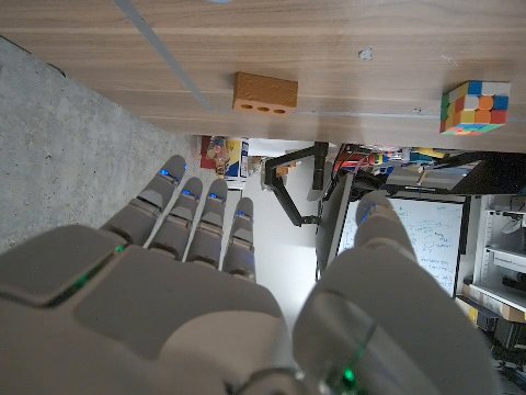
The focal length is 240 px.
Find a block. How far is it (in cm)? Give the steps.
Pixel: (265, 90)
Edges: (234, 91), (297, 97)
Size in pixels = √((297 - 234)² + (97 - 91)²) = 63 px
Physical size ≈ 10.1 cm
Distance from the camera = focal length × physical size / size in pixels = 240 × 10.1 / 63 = 38.5 cm
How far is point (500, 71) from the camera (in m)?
0.313
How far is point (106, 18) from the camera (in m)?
0.275
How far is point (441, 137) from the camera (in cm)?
61.1
